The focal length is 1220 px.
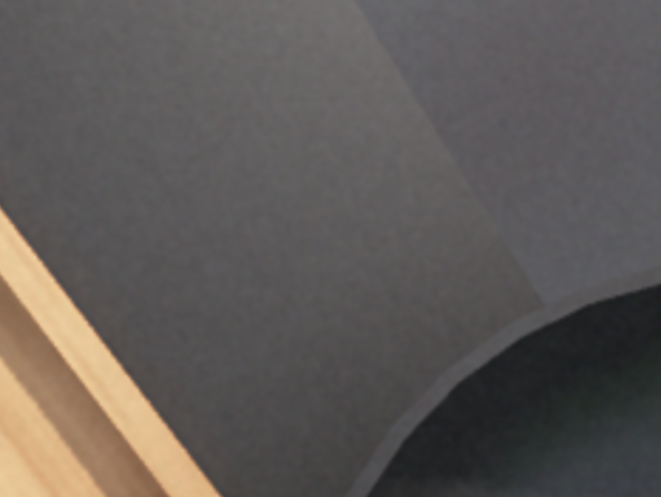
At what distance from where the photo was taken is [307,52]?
272 mm

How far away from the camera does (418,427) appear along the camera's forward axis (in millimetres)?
219

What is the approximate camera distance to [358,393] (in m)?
0.263

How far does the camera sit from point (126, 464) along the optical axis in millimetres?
252

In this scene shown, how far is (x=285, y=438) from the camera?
25.9cm

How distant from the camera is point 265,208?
0.873ft

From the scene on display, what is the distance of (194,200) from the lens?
0.265m

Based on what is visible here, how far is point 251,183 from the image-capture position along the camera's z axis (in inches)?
10.49

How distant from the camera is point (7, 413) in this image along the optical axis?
25.1 cm
